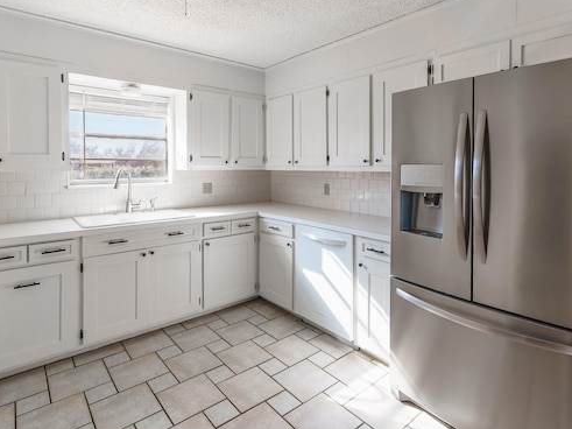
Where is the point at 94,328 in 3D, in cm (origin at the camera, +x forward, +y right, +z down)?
(264, -138, 82)

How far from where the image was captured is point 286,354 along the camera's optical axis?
263 cm

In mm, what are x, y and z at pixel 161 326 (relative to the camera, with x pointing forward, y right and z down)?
(3056, -1049, 946)

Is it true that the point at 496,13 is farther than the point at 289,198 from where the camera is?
No

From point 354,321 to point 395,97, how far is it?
1.58 meters

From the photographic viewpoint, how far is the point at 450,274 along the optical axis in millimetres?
1753

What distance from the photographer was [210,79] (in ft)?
11.4

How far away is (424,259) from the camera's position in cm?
187

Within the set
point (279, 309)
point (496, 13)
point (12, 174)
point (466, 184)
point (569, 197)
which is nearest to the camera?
point (569, 197)

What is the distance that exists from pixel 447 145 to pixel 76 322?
264cm

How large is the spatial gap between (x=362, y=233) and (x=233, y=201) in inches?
78.8

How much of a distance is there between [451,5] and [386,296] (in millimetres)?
1934

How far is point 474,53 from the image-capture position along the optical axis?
2.11m

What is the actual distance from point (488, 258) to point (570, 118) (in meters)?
0.65

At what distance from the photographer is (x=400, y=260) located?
201 centimetres

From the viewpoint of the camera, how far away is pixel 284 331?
2995 mm

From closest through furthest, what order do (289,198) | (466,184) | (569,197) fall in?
(569,197) → (466,184) → (289,198)

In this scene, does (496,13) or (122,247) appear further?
(122,247)

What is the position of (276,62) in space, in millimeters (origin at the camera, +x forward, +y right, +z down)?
(3572, -92, -1545)

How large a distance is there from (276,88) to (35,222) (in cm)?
248

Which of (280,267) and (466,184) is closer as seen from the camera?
(466,184)

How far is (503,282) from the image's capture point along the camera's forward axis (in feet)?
5.12

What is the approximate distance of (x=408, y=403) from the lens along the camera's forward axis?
6.85 feet
